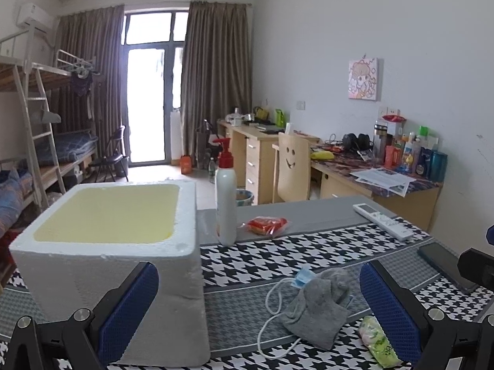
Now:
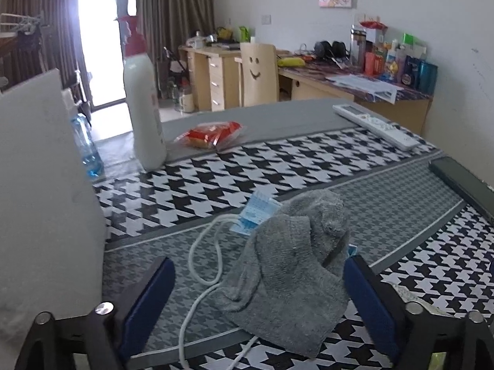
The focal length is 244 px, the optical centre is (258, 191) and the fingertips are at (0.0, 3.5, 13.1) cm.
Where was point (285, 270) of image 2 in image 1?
[317, 303]
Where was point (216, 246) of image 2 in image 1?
[279, 295]
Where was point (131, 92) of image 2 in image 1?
[223, 194]
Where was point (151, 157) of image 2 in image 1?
[228, 238]
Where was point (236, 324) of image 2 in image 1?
[290, 332]
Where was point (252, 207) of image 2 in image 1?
[301, 275]
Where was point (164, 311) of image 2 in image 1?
[247, 326]
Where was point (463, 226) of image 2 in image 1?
[434, 291]
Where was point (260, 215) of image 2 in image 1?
[305, 279]
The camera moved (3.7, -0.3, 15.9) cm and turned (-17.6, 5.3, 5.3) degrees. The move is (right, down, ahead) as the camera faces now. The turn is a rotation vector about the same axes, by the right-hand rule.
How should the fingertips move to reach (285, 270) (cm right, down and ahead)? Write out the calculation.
Match in image 1: (317, 303)
Lens distortion: too large to triangulate
Depth by eye ≈ 12.1 cm
Right of the camera ≈ 1.4 cm
Down from the camera ≈ 4.1 cm
Offset = (right, down, depth) - fingertips = (1.4, 4.1, 12.1) - (0.0, 3.5, 13.1) = (1.4, 0.6, -1.0) cm
If I closed now, would that point be between the fingertips? yes
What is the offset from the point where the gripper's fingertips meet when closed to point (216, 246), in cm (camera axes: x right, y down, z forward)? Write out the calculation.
Match in image 1: (279, 295)
Lens distortion: too large to triangulate
Depth by eye ≈ 17.5 cm
Right of the camera = (x - centre x) × depth / focal length = (216 - 258) × 17.5 / 244 = -3.0 cm
Down from the camera = (y - centre y) × depth / focal length = (246 - 191) × 17.5 / 244 = 3.9 cm
Offset = (right, down, depth) - fingertips = (-3.0, 3.9, 17.5) - (0.0, 3.5, 13.1) = (-3.0, 0.4, 4.4) cm
If I closed now, would that point be between the fingertips? no
